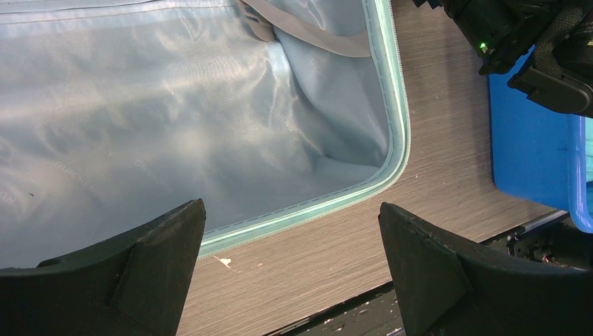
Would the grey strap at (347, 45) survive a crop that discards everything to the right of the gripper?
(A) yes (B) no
(B)
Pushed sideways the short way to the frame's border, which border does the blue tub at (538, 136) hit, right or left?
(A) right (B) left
(A)
